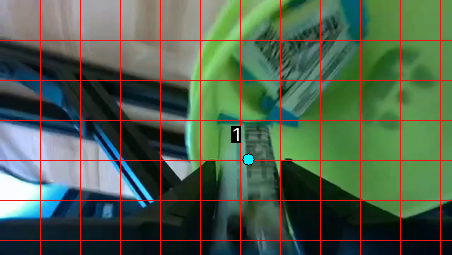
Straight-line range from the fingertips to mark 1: 1 cm.
